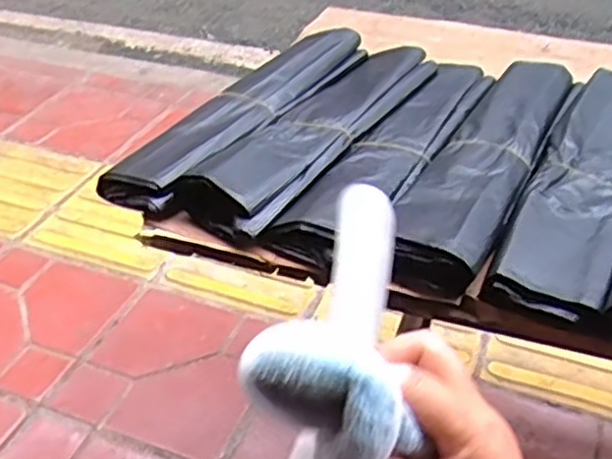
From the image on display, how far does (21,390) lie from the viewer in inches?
44.91

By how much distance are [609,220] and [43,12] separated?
241.4 cm

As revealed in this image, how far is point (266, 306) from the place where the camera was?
1.284m

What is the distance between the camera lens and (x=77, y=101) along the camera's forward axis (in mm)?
1861

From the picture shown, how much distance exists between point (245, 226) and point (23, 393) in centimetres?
71.6

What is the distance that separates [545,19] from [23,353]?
1791 millimetres

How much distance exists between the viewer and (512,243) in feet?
1.772

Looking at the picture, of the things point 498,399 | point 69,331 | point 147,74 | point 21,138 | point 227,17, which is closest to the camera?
point 498,399

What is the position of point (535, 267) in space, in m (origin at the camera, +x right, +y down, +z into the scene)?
(0.169, 0.028, 0.522)

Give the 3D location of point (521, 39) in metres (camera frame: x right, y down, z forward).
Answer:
(0.273, -0.241, 0.903)

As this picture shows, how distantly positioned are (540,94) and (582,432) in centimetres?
59.4

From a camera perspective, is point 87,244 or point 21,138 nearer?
point 87,244

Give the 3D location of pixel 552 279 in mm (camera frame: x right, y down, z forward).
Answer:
(180, 37, 517)

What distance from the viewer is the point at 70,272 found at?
4.482 ft

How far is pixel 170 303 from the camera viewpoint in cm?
131.5

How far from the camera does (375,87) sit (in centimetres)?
73.7

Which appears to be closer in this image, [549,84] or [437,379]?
[437,379]

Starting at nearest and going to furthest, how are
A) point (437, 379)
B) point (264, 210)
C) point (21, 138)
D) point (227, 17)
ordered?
1. point (437, 379)
2. point (264, 210)
3. point (21, 138)
4. point (227, 17)

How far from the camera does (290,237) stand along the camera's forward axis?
57.9 cm

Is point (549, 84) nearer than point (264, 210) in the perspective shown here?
No

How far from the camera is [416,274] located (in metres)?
0.542

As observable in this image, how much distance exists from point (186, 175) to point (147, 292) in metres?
0.766

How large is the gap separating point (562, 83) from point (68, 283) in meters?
0.962
